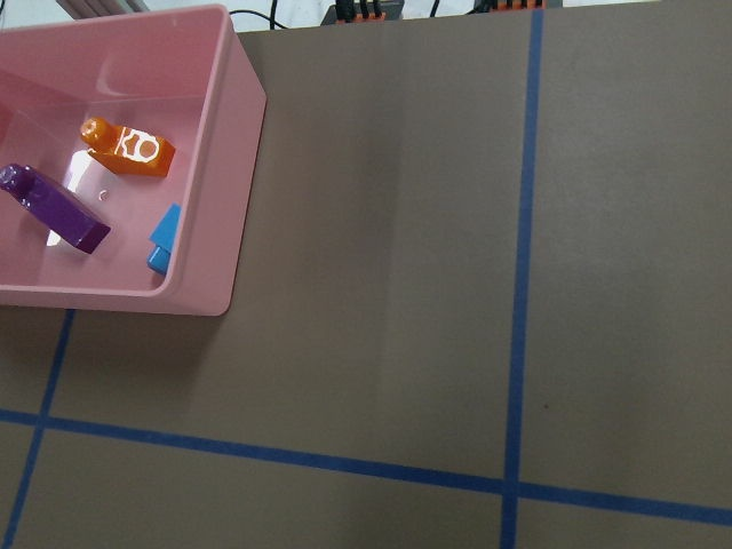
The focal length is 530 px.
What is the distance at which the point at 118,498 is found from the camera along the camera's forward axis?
421 millimetres

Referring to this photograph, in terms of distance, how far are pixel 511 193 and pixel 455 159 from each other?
0.184 ft

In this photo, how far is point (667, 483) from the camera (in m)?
0.341

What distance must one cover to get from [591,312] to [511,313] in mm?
56

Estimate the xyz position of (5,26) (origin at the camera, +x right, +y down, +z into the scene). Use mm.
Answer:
(-555, -377, 805)

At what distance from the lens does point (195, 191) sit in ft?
1.239

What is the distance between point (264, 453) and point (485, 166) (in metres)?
0.288

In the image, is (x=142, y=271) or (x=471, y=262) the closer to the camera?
(x=471, y=262)

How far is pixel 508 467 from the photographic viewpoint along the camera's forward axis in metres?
0.365

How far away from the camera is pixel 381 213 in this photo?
44.4 cm

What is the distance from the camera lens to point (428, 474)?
1.231 feet

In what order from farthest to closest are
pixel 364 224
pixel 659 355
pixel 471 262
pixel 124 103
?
pixel 124 103
pixel 364 224
pixel 471 262
pixel 659 355

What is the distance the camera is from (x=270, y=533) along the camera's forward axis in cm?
38.7

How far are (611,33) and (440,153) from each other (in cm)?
17.6

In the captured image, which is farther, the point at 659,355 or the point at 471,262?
the point at 471,262

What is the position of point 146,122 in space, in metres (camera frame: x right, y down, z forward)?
(-0.222, -0.151, 0.532)

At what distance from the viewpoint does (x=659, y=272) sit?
0.381 metres

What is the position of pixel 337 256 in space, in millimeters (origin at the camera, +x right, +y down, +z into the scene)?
(-25, -13, 441)

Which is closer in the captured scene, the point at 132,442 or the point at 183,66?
the point at 132,442

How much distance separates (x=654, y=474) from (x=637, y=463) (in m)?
0.011

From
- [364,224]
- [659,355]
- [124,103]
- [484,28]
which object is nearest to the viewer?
[659,355]

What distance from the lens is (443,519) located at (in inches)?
14.34

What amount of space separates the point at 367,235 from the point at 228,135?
13.8 centimetres
